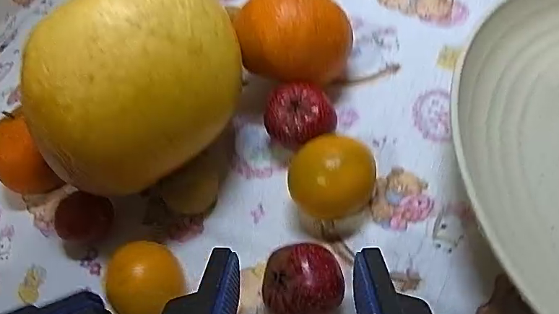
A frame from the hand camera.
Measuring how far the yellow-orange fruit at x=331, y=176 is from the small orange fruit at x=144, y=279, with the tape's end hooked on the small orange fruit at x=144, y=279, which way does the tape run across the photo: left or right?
Right.

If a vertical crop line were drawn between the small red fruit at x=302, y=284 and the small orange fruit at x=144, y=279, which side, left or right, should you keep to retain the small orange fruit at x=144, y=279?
Left.

